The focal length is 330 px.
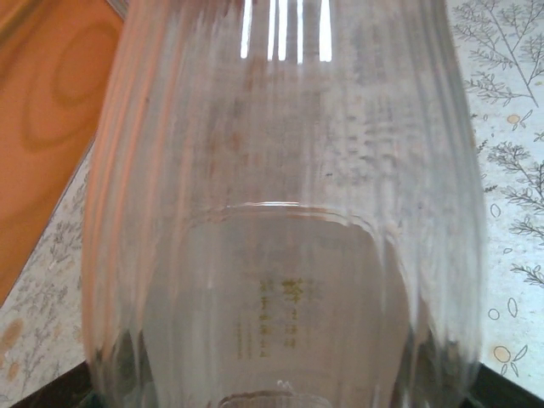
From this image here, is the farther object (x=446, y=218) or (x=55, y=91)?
(x=55, y=91)

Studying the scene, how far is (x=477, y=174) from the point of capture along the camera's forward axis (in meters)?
0.252

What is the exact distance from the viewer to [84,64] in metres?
0.643

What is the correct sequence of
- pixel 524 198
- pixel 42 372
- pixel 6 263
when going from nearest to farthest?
pixel 524 198, pixel 42 372, pixel 6 263

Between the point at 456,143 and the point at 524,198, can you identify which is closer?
the point at 524,198

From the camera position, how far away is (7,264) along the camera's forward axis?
20.03 inches

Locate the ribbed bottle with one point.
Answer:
[280,212]

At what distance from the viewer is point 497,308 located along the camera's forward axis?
200 mm

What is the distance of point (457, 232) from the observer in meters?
0.239

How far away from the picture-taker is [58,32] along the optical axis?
0.602m

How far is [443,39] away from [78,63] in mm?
632

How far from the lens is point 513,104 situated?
0.262 m

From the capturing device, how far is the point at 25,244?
531 millimetres

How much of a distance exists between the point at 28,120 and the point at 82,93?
122 millimetres

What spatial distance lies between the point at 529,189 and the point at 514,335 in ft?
0.329

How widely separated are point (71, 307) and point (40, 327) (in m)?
0.051

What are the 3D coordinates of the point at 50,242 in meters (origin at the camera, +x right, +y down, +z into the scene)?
(-0.328, 0.058, 0.486)

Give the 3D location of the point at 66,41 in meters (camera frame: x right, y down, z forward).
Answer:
(-0.386, -0.304, 0.615)
